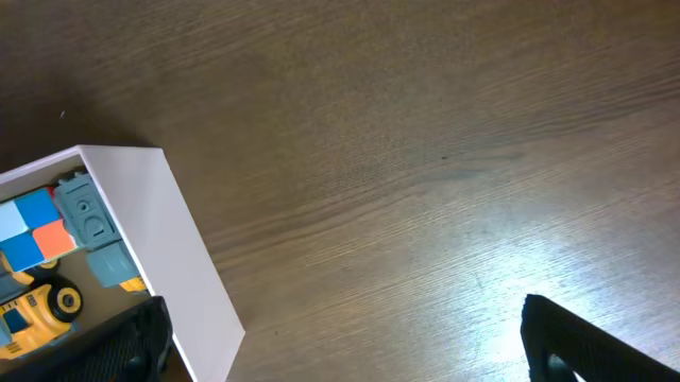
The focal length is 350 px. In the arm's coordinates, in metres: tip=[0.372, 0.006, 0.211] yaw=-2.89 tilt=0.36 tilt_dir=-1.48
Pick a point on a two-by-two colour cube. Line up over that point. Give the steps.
Two-by-two colour cube: pixel (36, 240)
Going straight down, the gripper lands at: (324, 209)
Gap right in the image: about -0.213 m
Gap up in the image: about -0.014 m
Image right, in the arm's axes = (cos(yaw), sin(yaw)) = (cos(-2.89), sin(-2.89)) = (-0.969, -0.249)
Image up, in the arm's axes = (-sin(yaw), cos(yaw)) = (0.249, -0.969)
Move = gap right * image right + gap up * image up = -0.213 * (-0.969, -0.249) + (-0.014) * (0.249, -0.969) = (0.203, 0.067) m
New position = tip + move = (0.372, 0.006) + (0.203, 0.067) = (0.575, 0.073) m
Distance to move = sqrt(0.203^2 + 0.067^2) = 0.214 m
Lined up already (within 0.02 m)? 0.214 >= 0.02, so no
